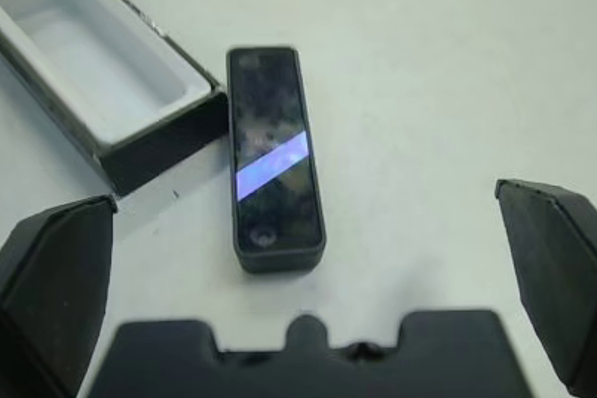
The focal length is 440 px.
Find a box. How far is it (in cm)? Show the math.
Pixel: (121, 88)
Edges: (43, 103), (146, 16)
Size in the image = √((146 - 43)² + (103 - 16)²) = 135 px
Physical size ≈ 4.9 cm
Depth = focal length · physical size / size in the image = 440 · 4.9 / 135 = 16.0 cm
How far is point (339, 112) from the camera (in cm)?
17.4
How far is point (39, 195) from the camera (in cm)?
14.6
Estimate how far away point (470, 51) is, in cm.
20.0
